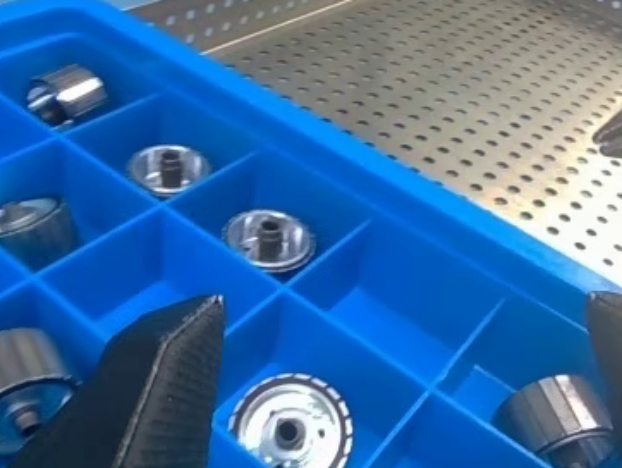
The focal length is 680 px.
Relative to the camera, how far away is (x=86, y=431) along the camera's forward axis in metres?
0.067

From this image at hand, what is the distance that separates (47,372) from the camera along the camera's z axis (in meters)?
0.184

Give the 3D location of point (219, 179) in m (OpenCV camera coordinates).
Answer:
(-0.035, -0.020, 0.257)

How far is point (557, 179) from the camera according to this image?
1.221 feet

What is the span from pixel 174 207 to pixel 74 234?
4.0 centimetres

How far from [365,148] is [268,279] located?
0.065 m

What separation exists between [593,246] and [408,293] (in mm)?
136

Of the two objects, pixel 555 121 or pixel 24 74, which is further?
pixel 555 121

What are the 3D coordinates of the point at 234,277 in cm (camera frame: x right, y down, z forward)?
(-2.6, 1.5, 22.7)

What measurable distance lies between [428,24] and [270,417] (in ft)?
1.213

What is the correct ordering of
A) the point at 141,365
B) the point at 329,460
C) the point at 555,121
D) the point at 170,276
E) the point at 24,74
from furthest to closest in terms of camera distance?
the point at 555,121, the point at 24,74, the point at 170,276, the point at 329,460, the point at 141,365

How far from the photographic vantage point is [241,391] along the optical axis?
21.8 cm

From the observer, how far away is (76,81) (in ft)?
0.970

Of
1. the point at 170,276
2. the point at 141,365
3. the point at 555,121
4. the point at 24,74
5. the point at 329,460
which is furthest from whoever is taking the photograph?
the point at 555,121

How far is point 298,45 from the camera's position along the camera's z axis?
431mm

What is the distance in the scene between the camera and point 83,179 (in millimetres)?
258

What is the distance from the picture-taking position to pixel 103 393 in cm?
7.2

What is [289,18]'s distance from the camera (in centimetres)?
45.8

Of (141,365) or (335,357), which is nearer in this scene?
(141,365)

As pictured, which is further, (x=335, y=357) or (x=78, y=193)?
(x=78, y=193)

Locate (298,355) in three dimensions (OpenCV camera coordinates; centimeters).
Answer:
(-0.4, 4.0, 22.1)

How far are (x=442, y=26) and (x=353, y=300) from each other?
300 millimetres

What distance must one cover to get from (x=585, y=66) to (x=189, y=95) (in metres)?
0.323
